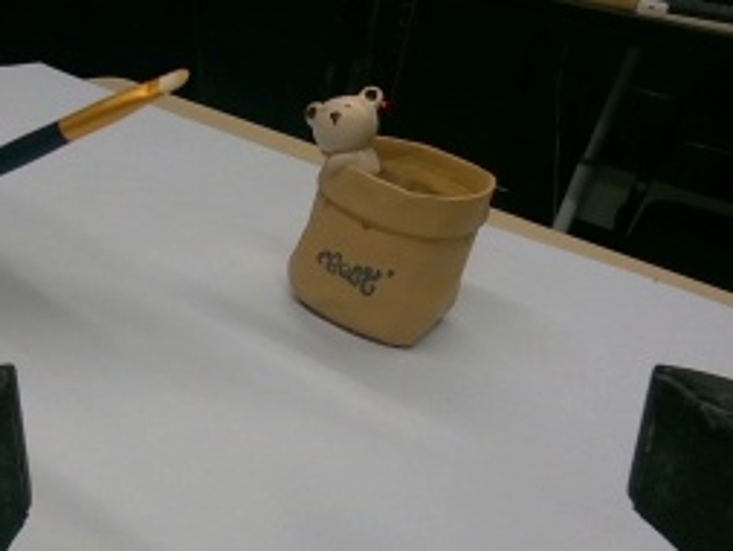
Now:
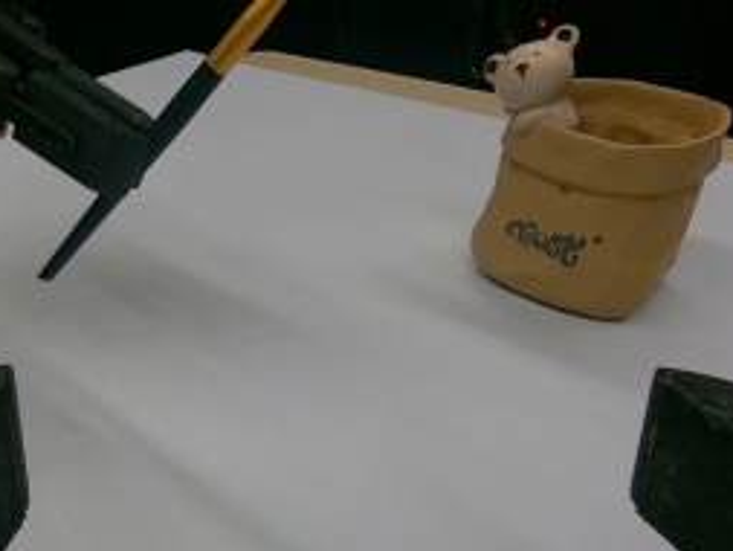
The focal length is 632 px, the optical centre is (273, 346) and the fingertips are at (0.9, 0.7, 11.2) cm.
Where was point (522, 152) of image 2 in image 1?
[333, 190]
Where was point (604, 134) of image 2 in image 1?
[400, 184]
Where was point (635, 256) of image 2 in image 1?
[420, 291]
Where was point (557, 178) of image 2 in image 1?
[360, 215]
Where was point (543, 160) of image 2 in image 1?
[349, 199]
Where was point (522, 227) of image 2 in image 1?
[330, 257]
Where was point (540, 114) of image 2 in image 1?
[348, 158]
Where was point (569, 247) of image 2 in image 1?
[367, 278]
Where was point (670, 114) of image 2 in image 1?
[453, 176]
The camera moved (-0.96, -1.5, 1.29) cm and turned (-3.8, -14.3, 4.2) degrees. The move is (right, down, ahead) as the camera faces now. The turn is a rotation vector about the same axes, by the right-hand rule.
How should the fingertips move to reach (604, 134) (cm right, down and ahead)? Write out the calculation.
In image 1: (400, 184)
Lens distortion: small, but the shift is too small to rely on once the turn is undone
Depth by eye ≈ 27.4 cm
Right of the camera = (x - centre x) * depth / focal length = (604 - 273) * 27.4 / 632 = 14.4 cm
Down from the camera = (y - centre y) * depth / focal length = (134 - 346) * 27.4 / 632 = -9.2 cm
Offset = (right, down, depth) - fingertips = (14.4, -9.2, 27.4) - (0.9, 0.7, 11.2) = (13.5, -9.9, 16.2) cm
Would closing now pinch that exact spot? no
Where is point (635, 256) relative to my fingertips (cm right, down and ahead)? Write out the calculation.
In image 1: (420, 291)
Lens distortion: small, but the shift is too small to rely on once the turn is undone
Depth by eye ≈ 24.1 cm
Right of the camera = (x - centre x) * depth / focal length = (635 - 273) * 24.1 / 632 = 13.8 cm
Down from the camera = (y - centre y) * depth / focal length = (256 - 346) * 24.1 / 632 = -3.4 cm
Offset = (right, down, depth) - fingertips = (13.8, -3.4, 24.1) - (0.9, 0.7, 11.2) = (12.9, -4.1, 12.9) cm
Would closing now pinch that exact spot? no
